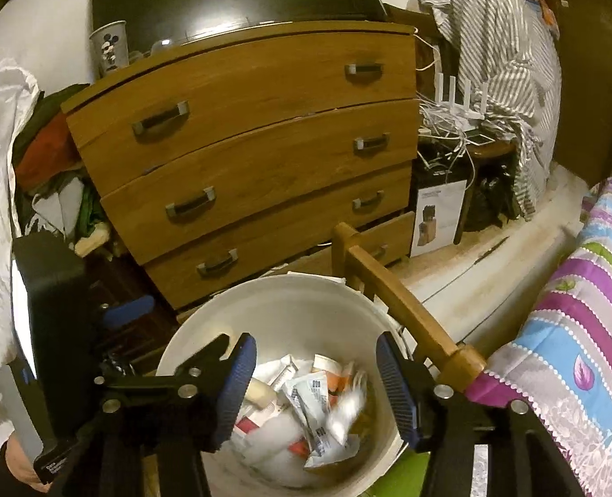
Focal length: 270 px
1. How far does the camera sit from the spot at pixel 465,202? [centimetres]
Roughly 88.9 cm from the viewpoint.
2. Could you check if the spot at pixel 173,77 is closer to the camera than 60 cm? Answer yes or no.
Yes
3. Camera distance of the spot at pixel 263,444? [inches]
About 11.8 in.
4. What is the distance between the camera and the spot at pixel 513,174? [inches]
The camera is 32.6 in from the spot at pixel 513,174.
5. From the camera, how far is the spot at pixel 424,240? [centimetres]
Approximately 95.5 cm.
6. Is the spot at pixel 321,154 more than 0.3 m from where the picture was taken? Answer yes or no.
Yes
